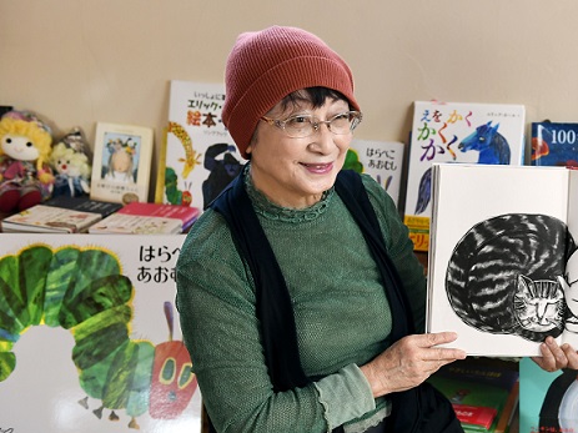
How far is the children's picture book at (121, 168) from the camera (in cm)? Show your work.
Opposite edges: (122, 124), (122, 204)
Physical span ≈ 22.8 cm
Apparent span = 204 - 124 = 80 px
Focal length ≈ 940 px
Distance = focal length * physical span / apparent span = 940 * 22.8 / 80 = 267.9 cm
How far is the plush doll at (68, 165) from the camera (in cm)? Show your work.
Opposite edges: (70, 147), (70, 196)
Physical span ≈ 13.9 cm
Apparent span = 196 - 147 = 49 px
Distance = focal length * physical span / apparent span = 940 * 13.9 / 49 = 266.7 cm
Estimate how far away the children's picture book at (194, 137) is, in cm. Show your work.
Opposite edges: (215, 83), (199, 210)
Physical span ≈ 35.6 cm
Apparent span = sqrt((215 - 199)^2 + (210 - 83)^2) = 128 px
Distance = focal length * physical span / apparent span = 940 * 35.6 / 128 = 261.4 cm
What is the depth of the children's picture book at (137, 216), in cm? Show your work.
Opposite edges: (88, 230), (200, 213)
Physical span ≈ 30.5 cm
Apparent span = sqrt((200 - 88)^2 + (230 - 213)^2) = 113 px
Distance = focal length * physical span / apparent span = 940 * 30.5 / 113 = 253.7 cm
